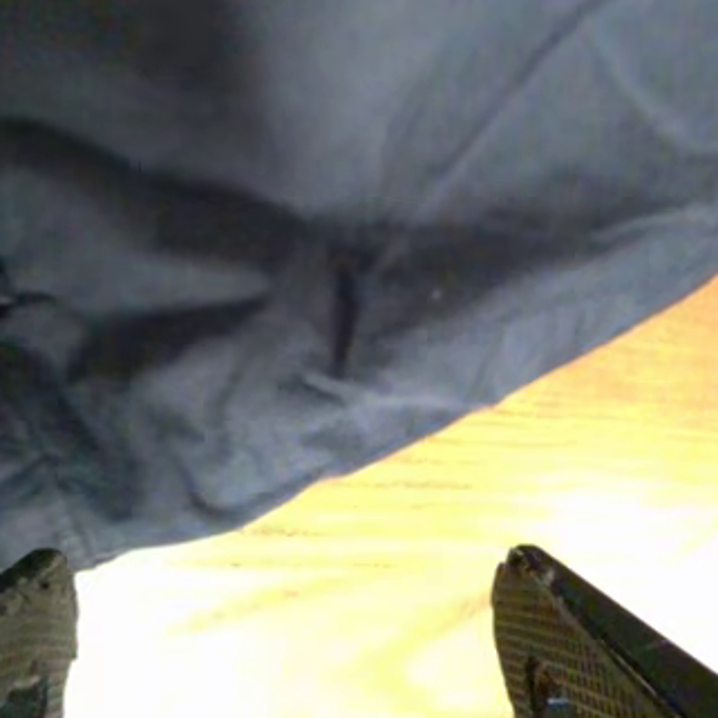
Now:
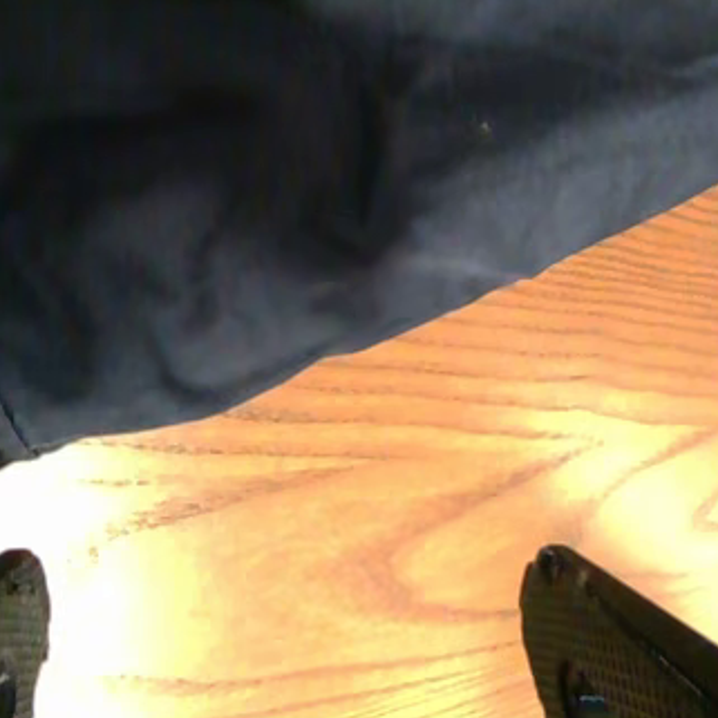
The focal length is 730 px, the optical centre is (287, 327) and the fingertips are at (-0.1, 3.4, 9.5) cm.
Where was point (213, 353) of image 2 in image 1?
[230, 480]
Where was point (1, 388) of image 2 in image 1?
[73, 511]
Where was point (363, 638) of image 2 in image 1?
out of view
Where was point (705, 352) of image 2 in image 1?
[689, 456]
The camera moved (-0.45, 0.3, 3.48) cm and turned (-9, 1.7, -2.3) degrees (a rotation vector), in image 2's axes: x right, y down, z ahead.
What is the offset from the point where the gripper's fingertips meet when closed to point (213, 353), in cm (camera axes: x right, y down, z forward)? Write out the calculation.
Same point in image 1: (230, 480)
Lens distortion: small
Without the rotation = (230, 480) rotated by (9, -1.7, 2.3) degrees = (206, 361)
Disparity in y = 361 - 353 = 8 px, too small to triangulate
Depth ~ 11.6 cm
Right of the camera = (x - centre x) * depth / focal length = (213 - 287) * 11.6 / 730 = -1.2 cm
Down from the camera = (y - centre y) * depth / focal length = (353 - 327) * 11.6 / 730 = 0.4 cm
Offset = (right, down, depth) - fingertips = (-1.2, 0.4, 11.6) - (-0.1, 3.4, 9.5) = (-1.1, -3.0, 2.1) cm
Between the fingers? no
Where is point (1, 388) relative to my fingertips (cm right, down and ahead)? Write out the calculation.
Same point in image 1: (73, 511)
Lens distortion: small
Without the rotation = (73, 511) rotated by (9, -1.7, 2.3) degrees = (50, 385)
Disparity in x = 50 - 1 = 49 px
Pixels from centre = 50 - 287 = -237 px
Depth = (focal length * move right - pixels from centre * move ahead) / disparity = (730 * (-0.45) - (-237) * 3.48) / 49 = (-328.5 - (-824.76)) / 49 = 496.26 / 49 = 10.1 cm
Right of the camera = (x - centre x) * depth / focal length = (1 - 287) * 10.1 / 730 = -4.0 cm
Down from the camera = (y - centre y) * depth / focal length = (388 - 327) * 10.1 / 730 = 0.8 cm
Offset = (right, down, depth) - fingertips = (-4.0, 0.8, 10.1) - (-0.1, 3.4, 9.5) = (-3.9, -2.6, 0.6) cm
Between the fingers? no
